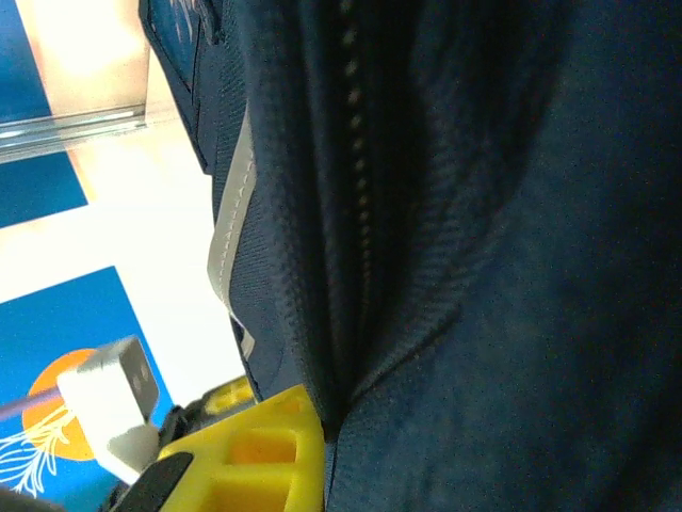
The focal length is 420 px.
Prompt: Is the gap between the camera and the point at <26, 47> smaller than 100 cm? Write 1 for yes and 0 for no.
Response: 1

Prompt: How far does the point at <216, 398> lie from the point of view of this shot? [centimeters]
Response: around 26.3 cm

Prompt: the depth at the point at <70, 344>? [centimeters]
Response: around 63.6 cm

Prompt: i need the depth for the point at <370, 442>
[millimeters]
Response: around 67 mm

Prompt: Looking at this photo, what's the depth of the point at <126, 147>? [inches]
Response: around 28.9 in

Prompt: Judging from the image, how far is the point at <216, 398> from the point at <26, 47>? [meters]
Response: around 0.520 m

